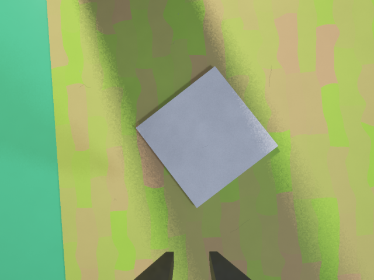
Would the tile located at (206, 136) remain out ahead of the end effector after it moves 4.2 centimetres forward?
yes
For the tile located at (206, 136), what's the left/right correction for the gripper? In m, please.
0.012 metres to the right, approximately.
